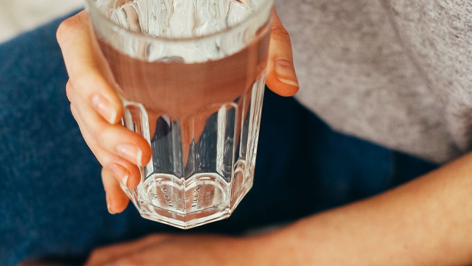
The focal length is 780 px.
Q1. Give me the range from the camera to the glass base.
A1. Estimated at 15.8in.

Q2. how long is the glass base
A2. About 2.3in, I think.

